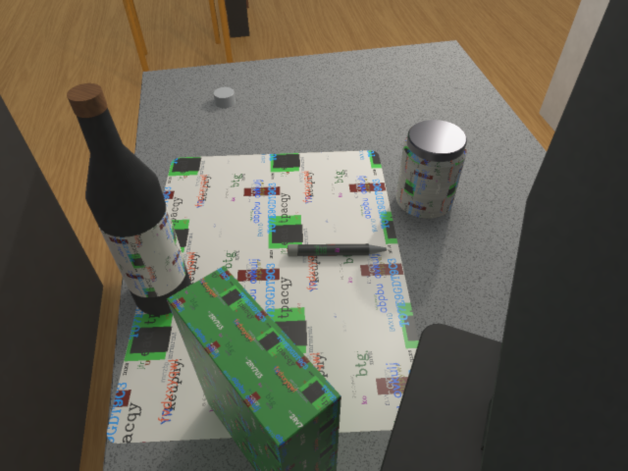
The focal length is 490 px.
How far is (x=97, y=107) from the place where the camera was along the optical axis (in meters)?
0.443

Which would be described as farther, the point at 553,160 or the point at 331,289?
the point at 331,289

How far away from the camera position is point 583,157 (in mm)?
378

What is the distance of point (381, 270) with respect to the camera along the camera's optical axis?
2.245 ft

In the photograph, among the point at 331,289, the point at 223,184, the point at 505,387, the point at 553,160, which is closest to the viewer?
the point at 505,387

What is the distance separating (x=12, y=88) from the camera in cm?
233.9

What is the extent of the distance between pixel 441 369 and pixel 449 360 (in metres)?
0.017

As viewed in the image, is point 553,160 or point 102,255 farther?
point 102,255

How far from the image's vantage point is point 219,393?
437 mm

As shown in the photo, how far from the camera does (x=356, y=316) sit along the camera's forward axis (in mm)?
634

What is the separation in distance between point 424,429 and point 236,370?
260 mm

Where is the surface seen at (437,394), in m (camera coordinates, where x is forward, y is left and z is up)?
(0.551, -0.137, -0.178)

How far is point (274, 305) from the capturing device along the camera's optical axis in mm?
646

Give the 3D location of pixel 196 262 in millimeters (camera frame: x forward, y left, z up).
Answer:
(698, 165, -38)

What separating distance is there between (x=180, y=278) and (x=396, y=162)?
421 mm

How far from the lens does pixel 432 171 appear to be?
677 millimetres

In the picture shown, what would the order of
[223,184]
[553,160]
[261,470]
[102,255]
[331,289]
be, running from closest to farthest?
[261,470]
[553,160]
[331,289]
[223,184]
[102,255]

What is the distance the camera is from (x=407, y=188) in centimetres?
72.3

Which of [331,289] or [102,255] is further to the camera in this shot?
[102,255]

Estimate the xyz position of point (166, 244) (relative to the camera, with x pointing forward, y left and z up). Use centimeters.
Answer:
(56.8, 16.9, -1.1)

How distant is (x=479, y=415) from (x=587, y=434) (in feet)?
1.147

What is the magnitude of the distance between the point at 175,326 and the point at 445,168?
0.413 m

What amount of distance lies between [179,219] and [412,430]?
451 mm
